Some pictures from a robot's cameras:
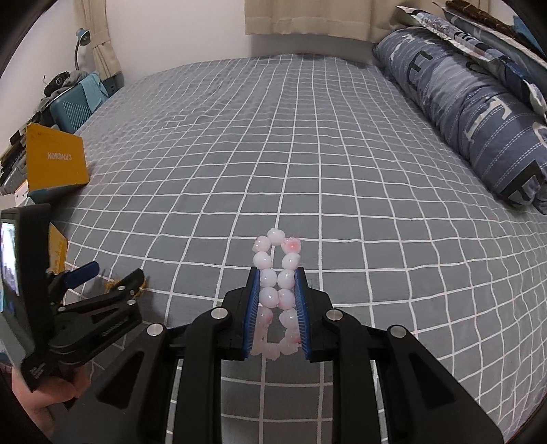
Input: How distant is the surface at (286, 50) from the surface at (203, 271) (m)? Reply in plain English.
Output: That's roughly 1.025 m.
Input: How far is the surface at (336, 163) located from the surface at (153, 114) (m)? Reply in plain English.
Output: Roughly 0.611 m.
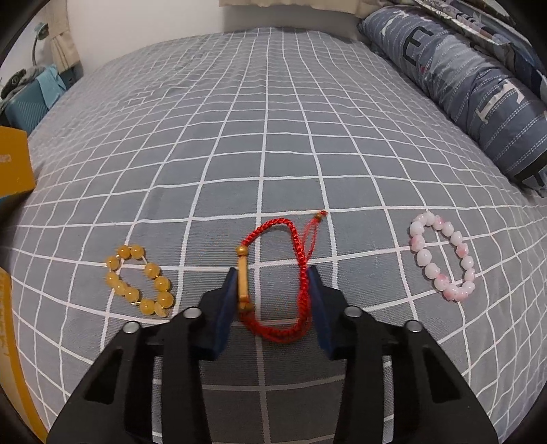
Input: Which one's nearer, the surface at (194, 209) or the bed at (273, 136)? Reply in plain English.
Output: The nearer one is the surface at (194, 209).
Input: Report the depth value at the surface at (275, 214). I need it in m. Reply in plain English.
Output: I'd say 0.146 m.
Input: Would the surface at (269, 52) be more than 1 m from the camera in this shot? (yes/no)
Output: No
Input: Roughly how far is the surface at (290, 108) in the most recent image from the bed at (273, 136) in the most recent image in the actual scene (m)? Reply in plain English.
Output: About 0.089 m, straight-line.
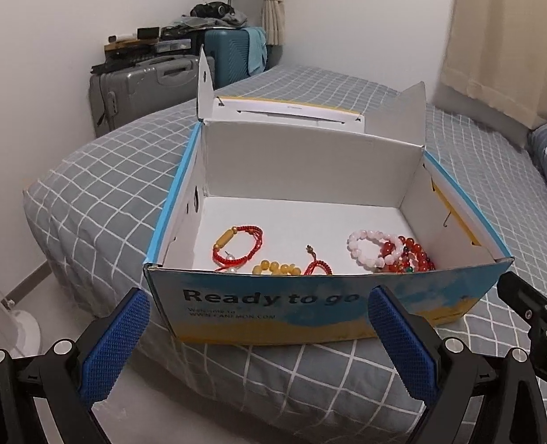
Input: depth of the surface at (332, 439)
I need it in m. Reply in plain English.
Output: 0.267 m.
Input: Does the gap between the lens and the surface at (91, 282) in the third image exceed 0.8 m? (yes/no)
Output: No
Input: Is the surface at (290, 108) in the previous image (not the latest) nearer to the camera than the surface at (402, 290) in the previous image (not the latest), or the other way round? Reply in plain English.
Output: Looks like the surface at (402, 290) in the previous image (not the latest).
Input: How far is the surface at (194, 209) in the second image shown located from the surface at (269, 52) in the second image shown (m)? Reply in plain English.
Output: About 0.595 m apart.
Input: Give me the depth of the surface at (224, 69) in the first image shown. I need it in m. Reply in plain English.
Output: The surface at (224, 69) in the first image shown sits about 0.720 m away.
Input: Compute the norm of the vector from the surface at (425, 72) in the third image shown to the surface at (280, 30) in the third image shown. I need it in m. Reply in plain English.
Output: It comes to 0.740 m.
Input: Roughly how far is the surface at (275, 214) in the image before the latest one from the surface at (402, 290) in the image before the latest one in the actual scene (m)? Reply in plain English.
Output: roughly 0.102 m
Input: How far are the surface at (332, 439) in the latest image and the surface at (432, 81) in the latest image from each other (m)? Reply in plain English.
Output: It comes to 1.415 m.
